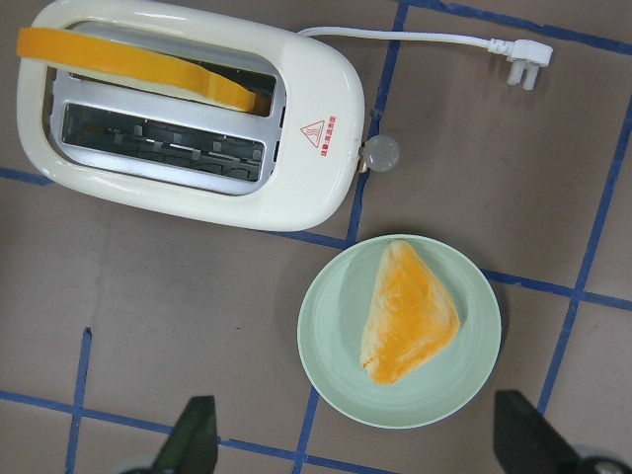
Q1. Should the arm shift up or down, in the image from its camera, to be aimed at the white plug located at (529, 54)? Reply in plain English.
A1. Nudge it up.

Q2. How far is it, along the gripper's heading, from the fingertips to the white plug located at (529, 54)? Reply in plain English.
A2. 26.6 cm along the approach axis.

Q3. Tell me which way, left or right, the TCP should go for the white plug located at (529, 54). Reply in plain English.
A3. Looks like right.

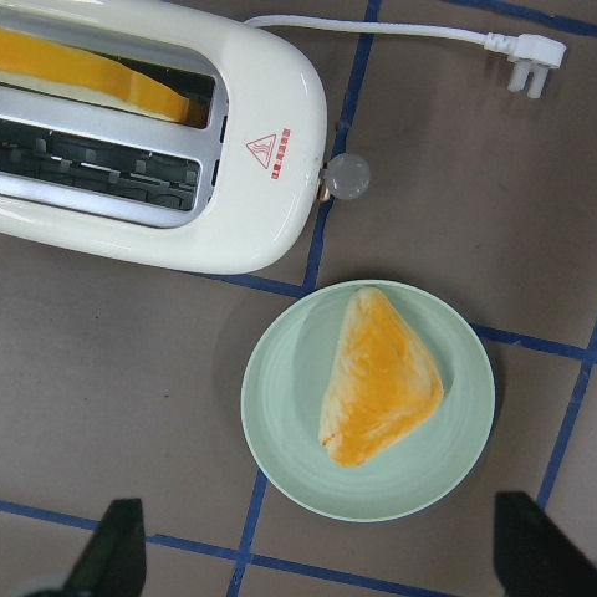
Q4. Should the arm shift up or down, in the image from its camera, to be aimed at the white plug located at (536, 55)? Reply in plain English.
A4. Nudge it up.

Q5. How far is it, along the gripper's heading, from the fingertips to the white plug located at (536, 55)? Reply in plain English.
A5. 26.5 cm along the approach axis.

Q6. Tell me which way, left or right, the TCP should go for the white plug located at (536, 55). Reply in plain English.
A6. Looks like right.

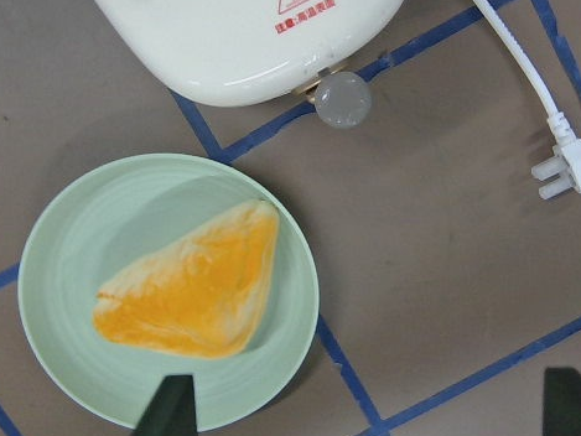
Q7. Should the arm shift up or down, in the image from its camera, to be aimed at the white plug located at (575, 166)? Reply in plain English.
A7. Nudge it up.

Q8. How far is it, along the gripper's heading, from the fingertips to the white plug located at (575, 166)? Reply in plain English.
A8. 22.2 cm along the approach axis.

Q9. Tell me which way, left or right, the TCP should go for the white plug located at (575, 166). Reply in plain English.
A9. Looks like right.

